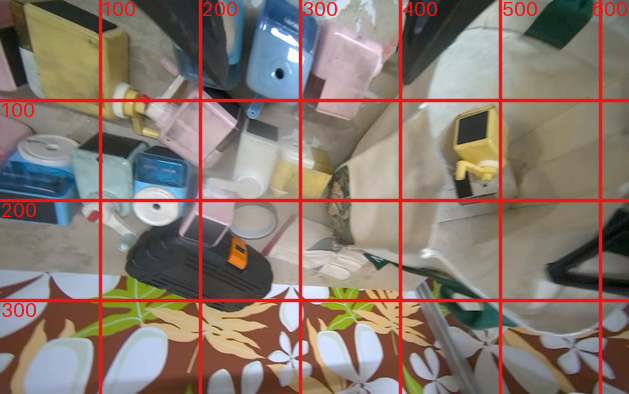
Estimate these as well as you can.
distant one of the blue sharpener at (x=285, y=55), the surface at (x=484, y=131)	surface at (x=484, y=131)
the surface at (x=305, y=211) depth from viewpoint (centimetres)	42.8
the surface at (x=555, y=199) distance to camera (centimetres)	31.0
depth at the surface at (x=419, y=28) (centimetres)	8.2
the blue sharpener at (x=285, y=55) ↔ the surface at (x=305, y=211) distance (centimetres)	27.2
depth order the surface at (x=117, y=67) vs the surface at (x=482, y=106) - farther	surface at (x=482, y=106)
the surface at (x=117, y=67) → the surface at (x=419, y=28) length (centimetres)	28.2
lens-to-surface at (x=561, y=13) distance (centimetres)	21.3
